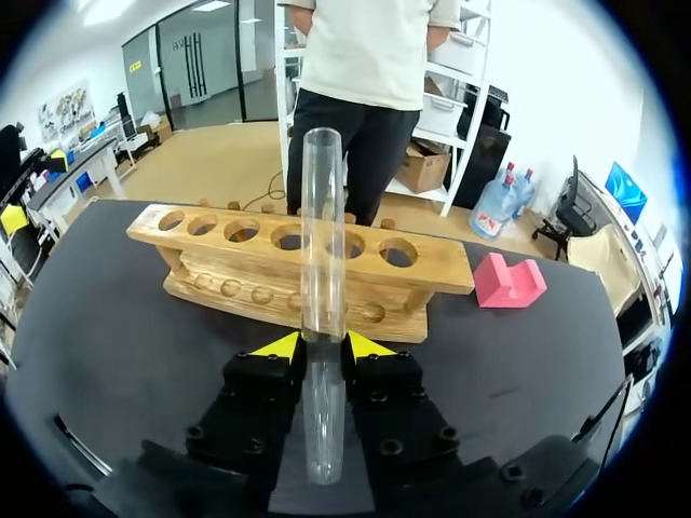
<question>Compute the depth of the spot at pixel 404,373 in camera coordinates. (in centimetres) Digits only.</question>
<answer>6.8</answer>
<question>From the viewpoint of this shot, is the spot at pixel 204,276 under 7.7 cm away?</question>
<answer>no</answer>
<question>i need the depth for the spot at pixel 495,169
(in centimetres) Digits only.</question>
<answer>124.8</answer>
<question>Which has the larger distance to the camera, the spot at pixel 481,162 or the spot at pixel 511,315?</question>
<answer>spot at pixel 481,162</answer>
